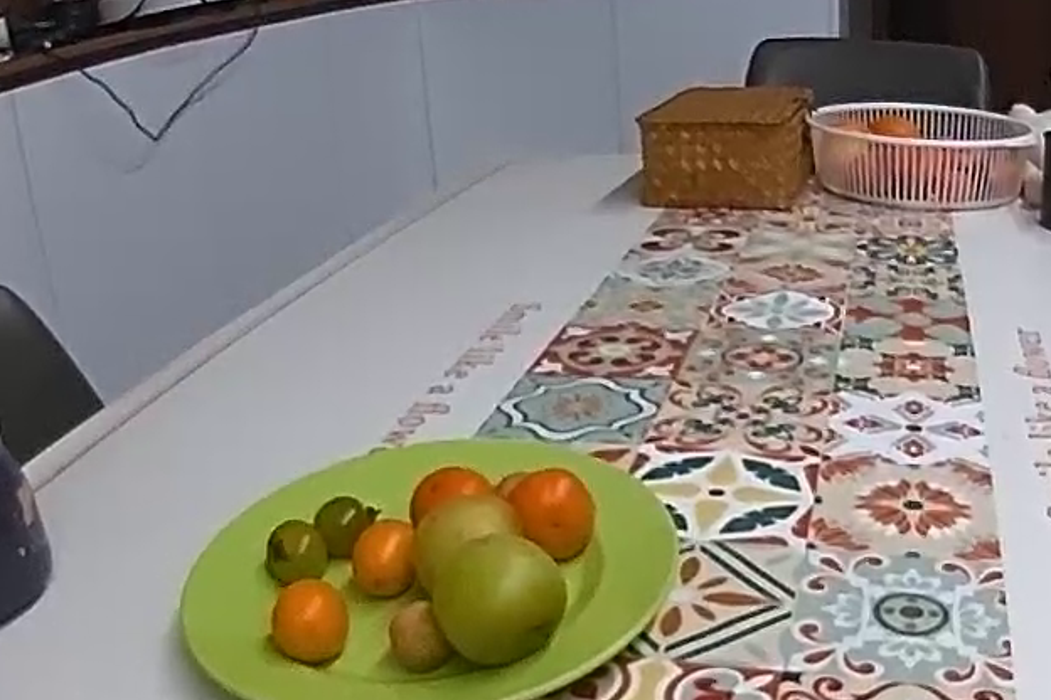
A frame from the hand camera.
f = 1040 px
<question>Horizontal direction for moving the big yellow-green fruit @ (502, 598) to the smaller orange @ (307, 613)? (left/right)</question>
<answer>left</answer>
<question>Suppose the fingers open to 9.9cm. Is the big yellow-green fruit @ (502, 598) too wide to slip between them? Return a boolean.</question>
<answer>False</answer>
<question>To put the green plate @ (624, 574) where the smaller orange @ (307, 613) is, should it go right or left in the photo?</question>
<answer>left</answer>
